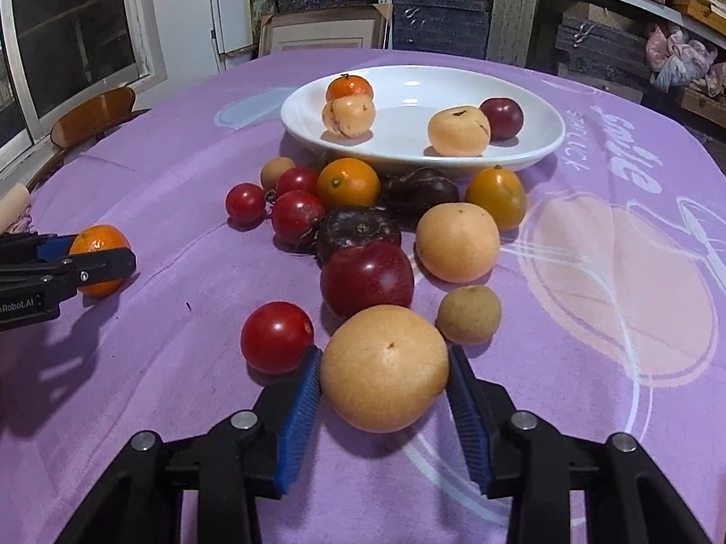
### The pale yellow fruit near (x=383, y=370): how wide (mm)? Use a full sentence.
The breadth of the pale yellow fruit near (x=383, y=370) is about 40 millimetres.

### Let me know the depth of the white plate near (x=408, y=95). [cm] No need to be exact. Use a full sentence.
The camera is separated from the white plate near (x=408, y=95) by 36 centimetres.

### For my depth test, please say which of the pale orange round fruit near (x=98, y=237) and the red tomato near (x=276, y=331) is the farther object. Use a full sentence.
Of the pale orange round fruit near (x=98, y=237) and the red tomato near (x=276, y=331), the more remote from the camera is the pale orange round fruit.

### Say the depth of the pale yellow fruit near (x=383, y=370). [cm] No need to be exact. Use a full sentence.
The camera is separated from the pale yellow fruit near (x=383, y=370) by 10 centimetres.

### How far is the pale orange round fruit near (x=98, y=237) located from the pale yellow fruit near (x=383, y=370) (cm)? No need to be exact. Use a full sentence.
The estimated distance from the pale yellow fruit near (x=383, y=370) to the pale orange round fruit near (x=98, y=237) is 19 centimetres.

